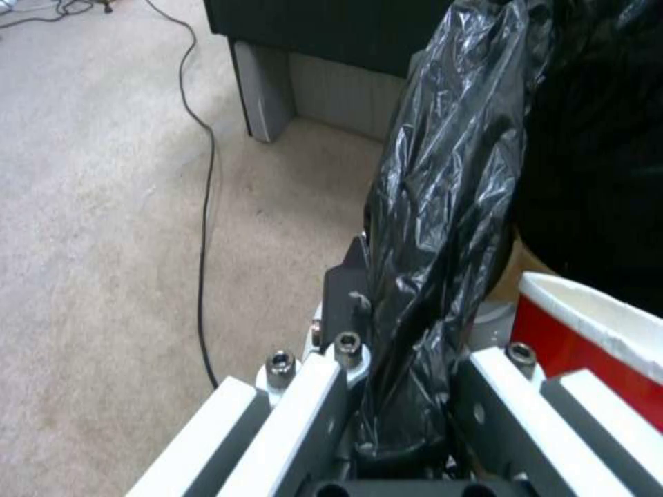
distance from camera to the spot at pixel (43, 450): 0.447 m
the spot at pixel (415, 330) distance from the black bag at (443, 208): 0.032 m
depth of the spot at pixel (415, 330): 0.107 m
3D dist the spot at pixel (85, 411) to the spot at pixel (19, 400): 0.103 m
camera-to-black bag at (443, 208) distance: 0.114 m
the spot at pixel (25, 460) vs the spot at pixel (250, 242) farther: the spot at pixel (250, 242)
nearest to cam (the spot at pixel (432, 111)|the spot at pixel (19, 400)): the spot at pixel (432, 111)
